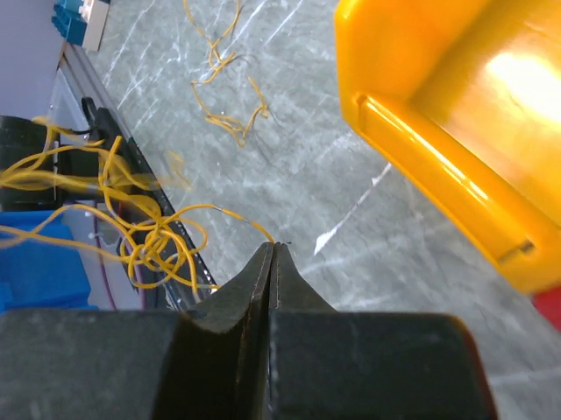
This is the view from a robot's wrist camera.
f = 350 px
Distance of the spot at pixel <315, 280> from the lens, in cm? Looks like 23.9 cm.
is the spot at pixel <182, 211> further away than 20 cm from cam Yes.
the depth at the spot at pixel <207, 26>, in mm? Its depth is about 312 mm.
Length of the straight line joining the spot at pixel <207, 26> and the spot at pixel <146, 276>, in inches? About 10.4 in apart.
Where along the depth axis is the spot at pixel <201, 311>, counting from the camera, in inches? It's about 3.0 in away.
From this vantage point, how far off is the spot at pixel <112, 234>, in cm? The depth is 44.0 cm.
